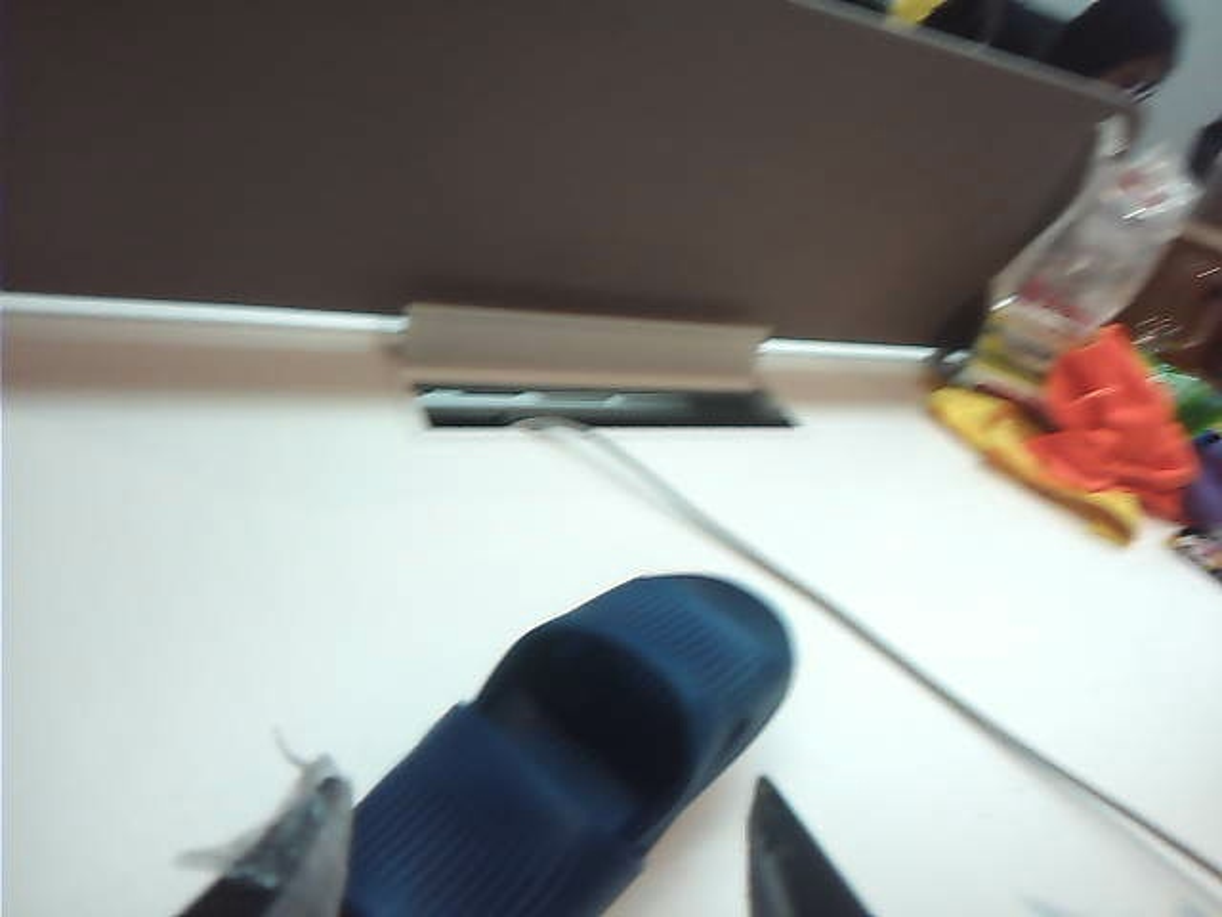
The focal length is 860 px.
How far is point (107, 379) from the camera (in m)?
0.604
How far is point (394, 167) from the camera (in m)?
0.648
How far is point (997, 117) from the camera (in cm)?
83.5
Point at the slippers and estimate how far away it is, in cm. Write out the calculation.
Location: (594, 747)
Endpoints: (481, 688), (651, 848)
Apparent span = sqrt((651 - 481)**2 + (848 - 688)**2) = 233 px
Actual span ~ 10.3 cm
Distance from the camera = focal length * actual span / apparent span = 860 * 10.3 / 233 = 38.0 cm
